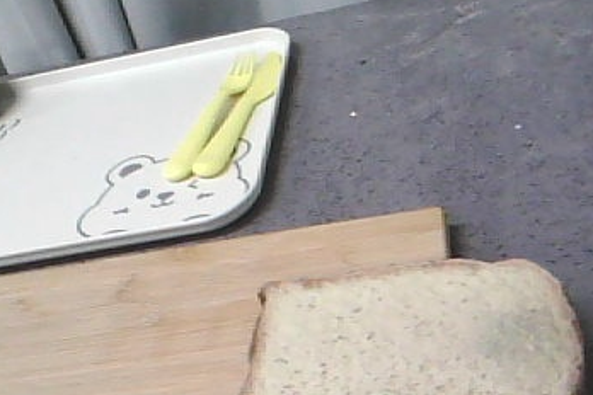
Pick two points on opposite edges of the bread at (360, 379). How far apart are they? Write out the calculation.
Physical size ~ 13.3 cm
Edge pixels: (241, 391), (582, 359)
Size in pixels = sqrt((582 - 241)**2 + (391 - 359)**2) = 342 px
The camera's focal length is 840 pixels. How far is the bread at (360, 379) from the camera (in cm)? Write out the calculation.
Distance = focal length * physical size / size in pixels = 840 * 13.3 / 342 = 32.7 cm
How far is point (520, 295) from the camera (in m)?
0.344
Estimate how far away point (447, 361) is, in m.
0.324
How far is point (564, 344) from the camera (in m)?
0.318
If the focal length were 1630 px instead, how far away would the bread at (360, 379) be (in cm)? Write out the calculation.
Distance = focal length * physical size / size in pixels = 1630 * 13.3 / 342 = 63.4 cm
